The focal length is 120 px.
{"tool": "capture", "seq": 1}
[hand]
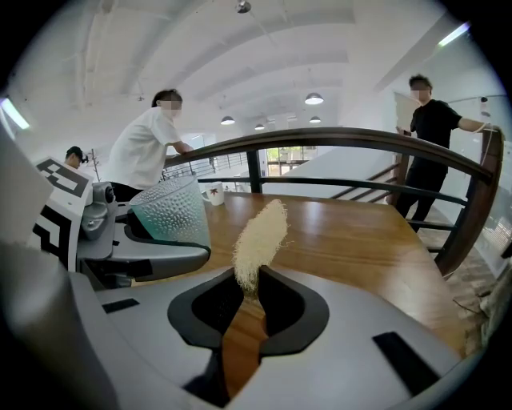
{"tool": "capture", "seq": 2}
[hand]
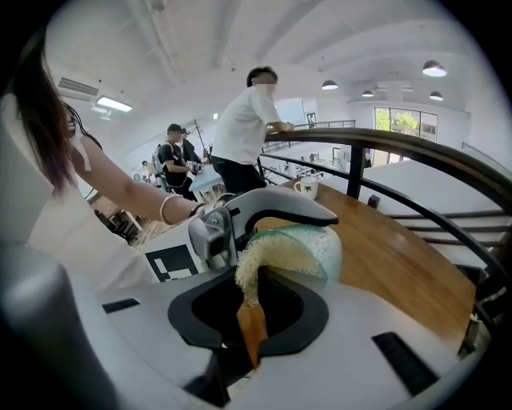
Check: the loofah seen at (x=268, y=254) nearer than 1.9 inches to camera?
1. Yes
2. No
2.
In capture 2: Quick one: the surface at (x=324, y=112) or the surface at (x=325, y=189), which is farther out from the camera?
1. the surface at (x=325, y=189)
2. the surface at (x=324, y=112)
2.
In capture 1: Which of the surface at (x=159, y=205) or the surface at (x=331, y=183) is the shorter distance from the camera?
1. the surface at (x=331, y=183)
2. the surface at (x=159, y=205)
2.
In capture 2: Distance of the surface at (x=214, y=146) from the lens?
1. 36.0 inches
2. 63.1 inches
1.
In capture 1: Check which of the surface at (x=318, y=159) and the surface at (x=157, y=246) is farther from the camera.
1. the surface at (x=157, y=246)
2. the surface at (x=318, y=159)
2.
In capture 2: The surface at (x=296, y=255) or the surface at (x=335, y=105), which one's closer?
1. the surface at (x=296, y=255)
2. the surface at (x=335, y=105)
1.
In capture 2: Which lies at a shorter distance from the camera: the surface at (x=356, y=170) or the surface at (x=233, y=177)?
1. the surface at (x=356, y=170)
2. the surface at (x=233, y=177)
1.
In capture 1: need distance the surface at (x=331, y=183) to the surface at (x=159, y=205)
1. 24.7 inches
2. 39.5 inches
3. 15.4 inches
1.
